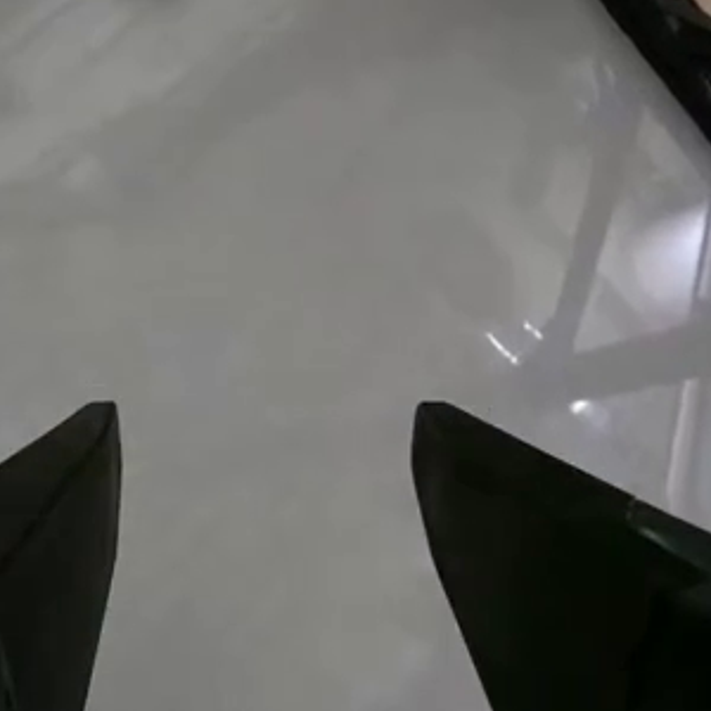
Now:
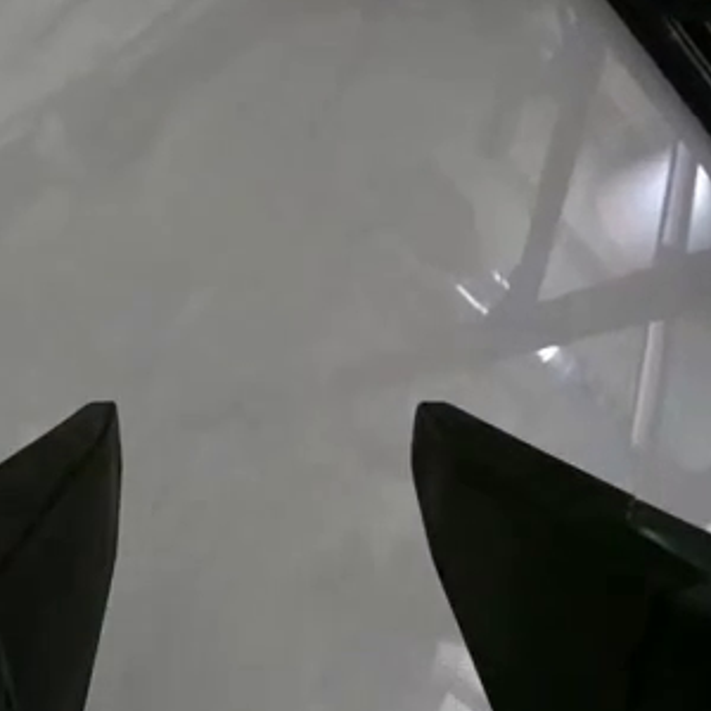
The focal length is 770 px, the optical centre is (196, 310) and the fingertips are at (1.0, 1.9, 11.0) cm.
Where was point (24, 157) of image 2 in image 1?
[57, 192]
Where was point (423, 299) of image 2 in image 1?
[453, 347]
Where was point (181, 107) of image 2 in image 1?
[215, 150]
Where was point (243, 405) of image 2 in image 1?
[269, 443]
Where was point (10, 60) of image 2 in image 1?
[46, 99]
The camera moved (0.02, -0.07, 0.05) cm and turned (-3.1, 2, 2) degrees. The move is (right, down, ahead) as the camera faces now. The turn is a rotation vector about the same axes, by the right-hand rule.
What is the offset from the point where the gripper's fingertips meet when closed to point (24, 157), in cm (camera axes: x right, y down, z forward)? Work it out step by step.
In image 1: (57, 192)
Lens distortion: small
Corrected for the turn = (57, 192) rotated by (3.1, -2, -2) degrees = (23, 153)
Disparity in y = 153 − 157 = -4 px, too small to triangulate
Estimated depth ≈ 22.8 cm
Right of the camera = (x − centre x) × depth / focal length = (24 − 196) × 22.8 / 770 = -5.1 cm
Down from the camera = (y − centre y) × depth / focal length = (157 − 310) × 22.8 / 770 = -4.5 cm
Offset = (right, down, depth) − fingertips = (-5.1, -4.5, 22.8) − (1.0, 1.9, 11.0) = (-6.1, -6.4, 11.8) cm
Between the fingers? no
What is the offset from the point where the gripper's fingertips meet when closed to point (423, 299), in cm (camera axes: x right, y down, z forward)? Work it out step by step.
In image 1: (453, 347)
Lens distortion: small
Corrected for the turn = (453, 347) rotated by (3.1, -2, -2) degrees = (424, 297)
Disparity in y = 297 − 299 = -2 px, too small to triangulate
Estimated depth ≈ 31.0 cm
Right of the camera = (x − centre x) × depth / focal length = (423 − 196) × 31.0 / 770 = 9.1 cm
Down from the camera = (y − centre y) × depth / focal length = (299 − 310) × 31.0 / 770 = -0.4 cm
Offset = (right, down, depth) − fingertips = (9.1, -0.4, 31.0) − (1.0, 1.9, 11.0) = (8.1, -2.3, 20.0) cm
Between the fingers? no
